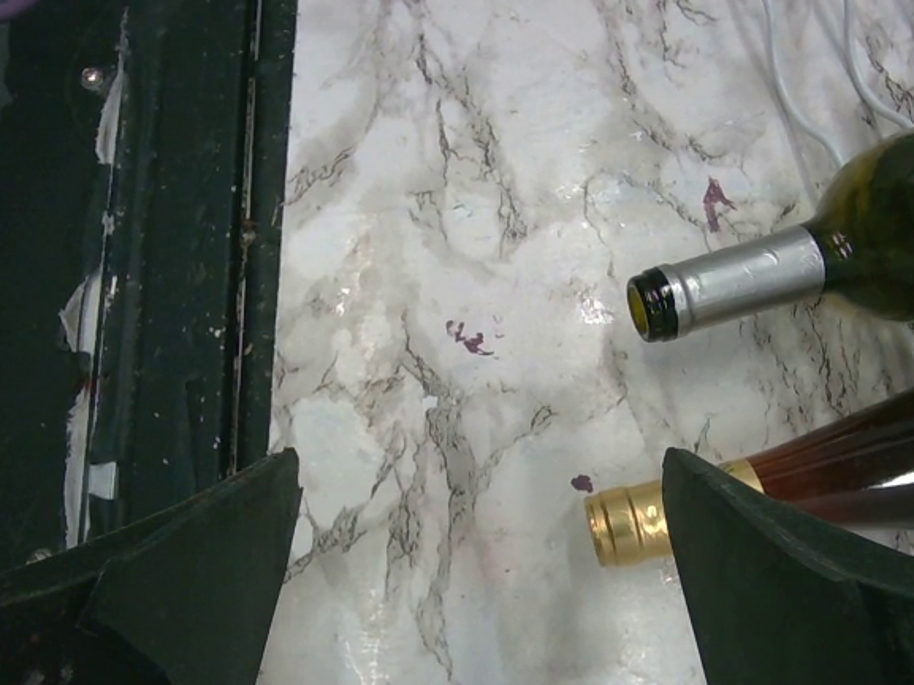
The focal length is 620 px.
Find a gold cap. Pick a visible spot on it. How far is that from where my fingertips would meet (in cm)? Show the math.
Where the fingertips would meet: pixel (477, 466), depth: about 14.9 cm
Gold cap: pixel (629, 530), depth: about 22.4 cm
Ahead = object depth - fingertip depth = 22.4 - 14.9 = 7.5 cm
Right of the fingertips: about 5.2 cm
Down from the fingertips: about 3.3 cm
Distance = sqrt(ahead^2 + right^2 + down^2) = sqrt(7.5^2 + 5.2^2 + 3.3^2) = 9.7 cm
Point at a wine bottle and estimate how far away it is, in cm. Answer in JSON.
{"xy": [903, 238], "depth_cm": 22.2}
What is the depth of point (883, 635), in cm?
6.1
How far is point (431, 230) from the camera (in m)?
0.30
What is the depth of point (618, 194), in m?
0.30
